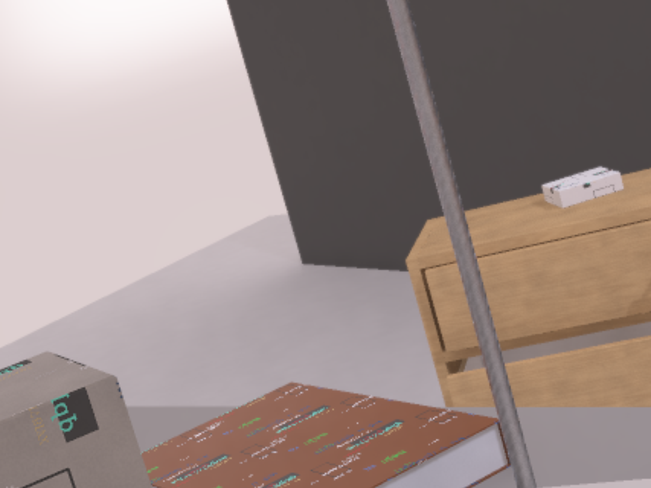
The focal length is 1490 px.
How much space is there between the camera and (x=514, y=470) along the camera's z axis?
68.5 cm

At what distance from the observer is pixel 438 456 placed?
0.734m

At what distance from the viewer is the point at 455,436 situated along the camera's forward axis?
2.446 ft

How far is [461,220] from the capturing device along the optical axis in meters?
0.660

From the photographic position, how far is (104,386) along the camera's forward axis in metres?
0.448

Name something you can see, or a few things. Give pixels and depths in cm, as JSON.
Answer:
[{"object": "book", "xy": [317, 473], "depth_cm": 74.7}]
